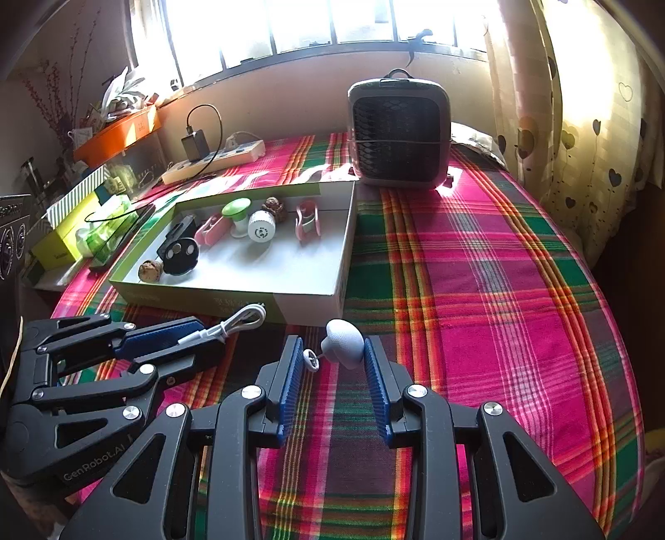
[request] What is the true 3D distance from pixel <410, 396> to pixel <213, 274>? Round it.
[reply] 8in
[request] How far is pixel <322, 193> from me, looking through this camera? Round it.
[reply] 10in
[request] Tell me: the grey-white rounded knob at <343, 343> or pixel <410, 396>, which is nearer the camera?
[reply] pixel <410, 396>
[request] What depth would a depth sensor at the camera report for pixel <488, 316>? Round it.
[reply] 6in
